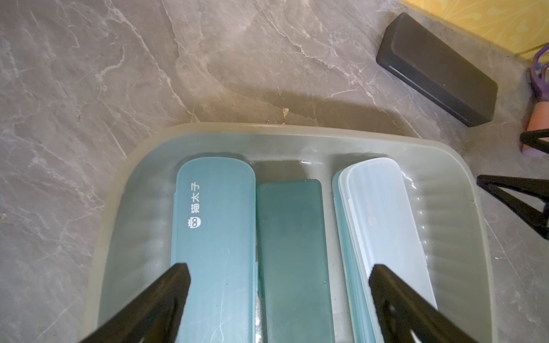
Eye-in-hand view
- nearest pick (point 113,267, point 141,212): Point 113,267.
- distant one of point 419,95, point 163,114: Point 419,95.
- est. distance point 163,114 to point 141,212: 9.7 cm.
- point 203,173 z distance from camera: 18.0 cm.
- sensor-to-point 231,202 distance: 18.3 cm.
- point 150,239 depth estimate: 18.0 cm.
